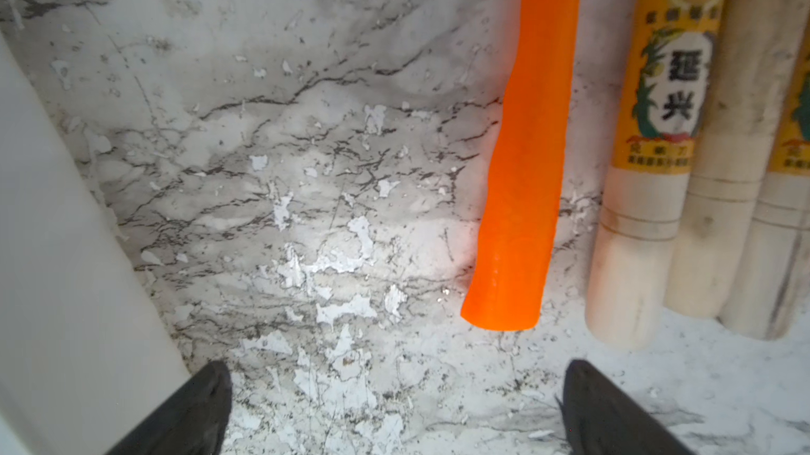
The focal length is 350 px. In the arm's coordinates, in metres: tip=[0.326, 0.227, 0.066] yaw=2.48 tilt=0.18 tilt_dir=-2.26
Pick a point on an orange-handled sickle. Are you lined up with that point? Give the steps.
Orange-handled sickle: at (527, 163)
Where the gripper would land: (388, 268)
Gap right in the image: about 0.048 m
Gap up in the image: about 0.047 m
Image right, in the arm's axes = (cos(yaw), sin(yaw)) = (cos(2.48), sin(2.48)) = (-0.789, 0.614)
Image up, in the arm's axes = (-sin(yaw), cos(yaw)) = (-0.614, -0.789)
Move = gap right * image right + gap up * image up = 0.048 * (-0.789, 0.614) + 0.047 * (-0.614, -0.789) = (-0.067, -0.008) m
New position = tip + move = (0.326, 0.227) + (-0.067, -0.008) = (0.259, 0.219) m
Length of the move = sqrt((-0.067)^2 + (-0.008)^2) = 0.067 m
Lined up (within 0.02 m)? 0.067 >= 0.02, so no
